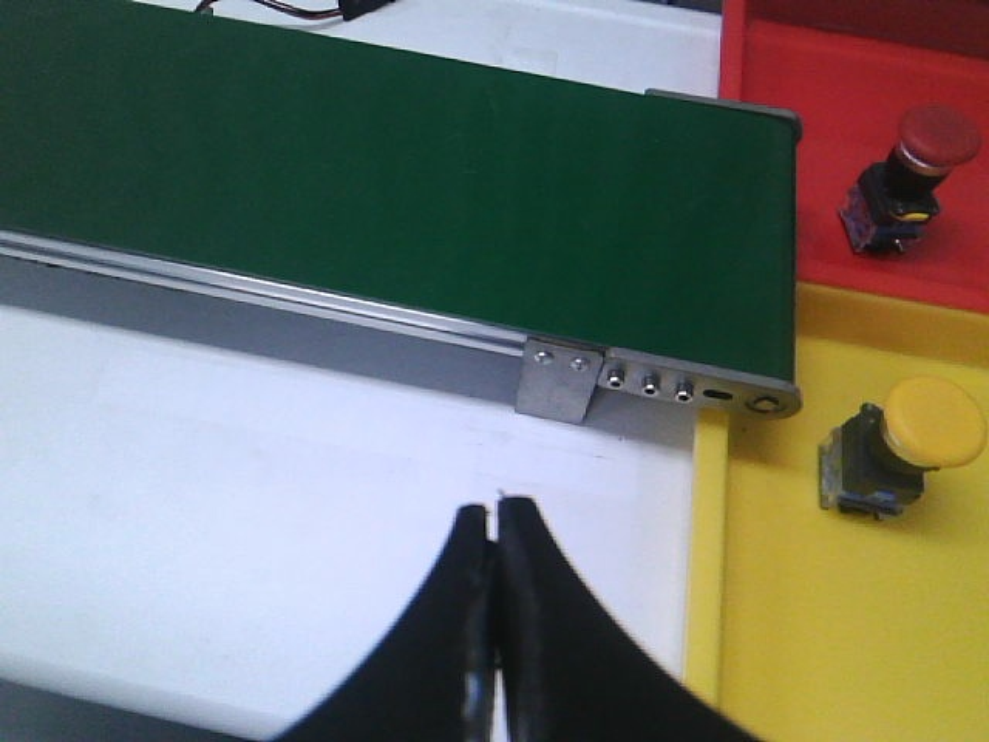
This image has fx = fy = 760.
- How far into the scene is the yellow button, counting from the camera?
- 294 millimeters
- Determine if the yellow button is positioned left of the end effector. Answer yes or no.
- No
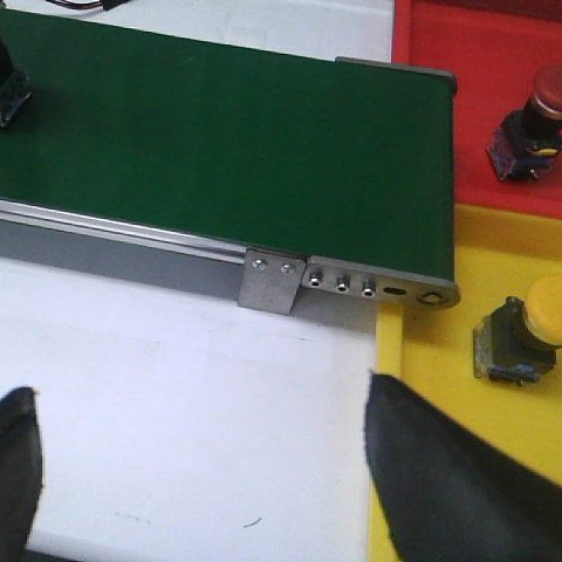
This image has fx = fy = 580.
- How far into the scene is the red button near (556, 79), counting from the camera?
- 362 millimeters
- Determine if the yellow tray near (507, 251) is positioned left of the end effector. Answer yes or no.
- No
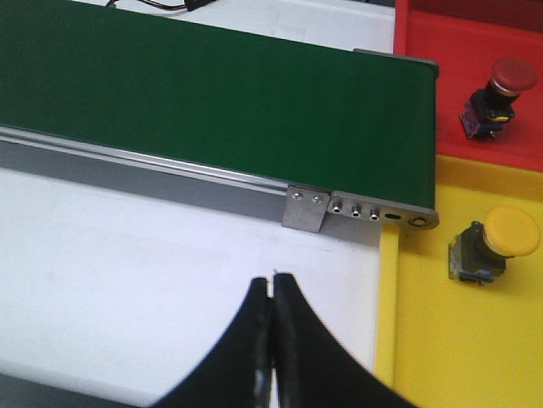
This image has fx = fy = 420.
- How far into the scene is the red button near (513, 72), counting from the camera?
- 369 millimeters
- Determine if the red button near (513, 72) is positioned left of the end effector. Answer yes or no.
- No
